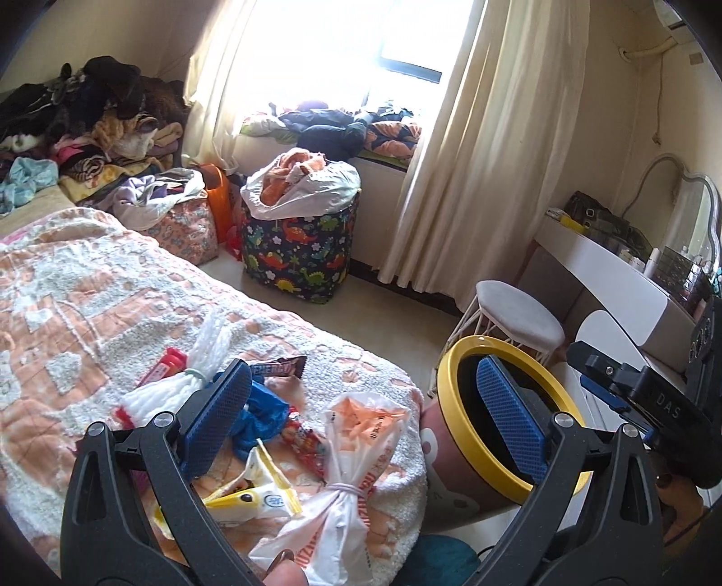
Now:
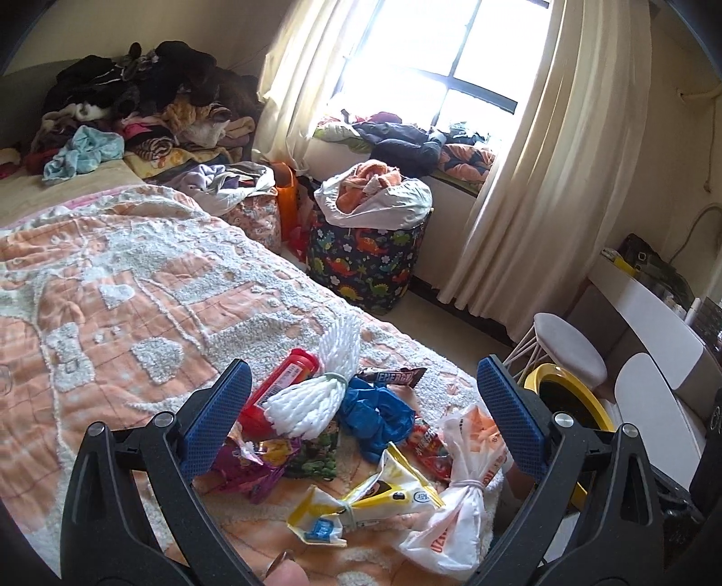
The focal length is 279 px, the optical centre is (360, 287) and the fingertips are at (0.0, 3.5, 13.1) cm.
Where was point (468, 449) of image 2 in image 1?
[339, 447]
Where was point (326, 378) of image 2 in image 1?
[185, 375]
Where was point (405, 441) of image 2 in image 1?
[280, 437]
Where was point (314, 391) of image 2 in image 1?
[165, 389]
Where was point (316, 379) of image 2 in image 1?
[174, 376]
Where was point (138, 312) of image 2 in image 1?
[51, 331]
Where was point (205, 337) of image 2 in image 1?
[98, 346]
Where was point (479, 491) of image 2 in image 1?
[351, 497]
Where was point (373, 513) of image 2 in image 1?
[229, 514]
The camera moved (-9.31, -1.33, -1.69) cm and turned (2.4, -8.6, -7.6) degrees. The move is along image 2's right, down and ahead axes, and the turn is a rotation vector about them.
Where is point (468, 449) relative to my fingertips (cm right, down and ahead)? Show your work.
Same point in image 1: (339, 447)
Lens distortion: too large to triangulate
Depth by eye ≈ 18.7 cm
Right of the camera ≈ 8.8 cm
Down from the camera ≈ 13.2 cm
From the fingertips = (right, down, depth) - fingertips = (8.8, 13.2, 18.7) - (0.0, 3.5, 13.1) = (8.8, 9.7, 5.6) cm
If I closed now, would that point be between the fingertips? no
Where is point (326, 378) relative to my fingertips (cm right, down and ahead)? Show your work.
Same point in image 1: (185, 375)
Lens distortion: too large to triangulate
Depth by eye ≈ 21.6 cm
Right of the camera ≈ -2.7 cm
Down from the camera ≈ 7.4 cm
From the fingertips = (right, down, depth) - fingertips = (-2.7, 7.4, 21.6) - (0.0, 3.5, 13.1) = (-2.7, 3.9, 8.5) cm
If I closed now, would that point be between the fingertips? no
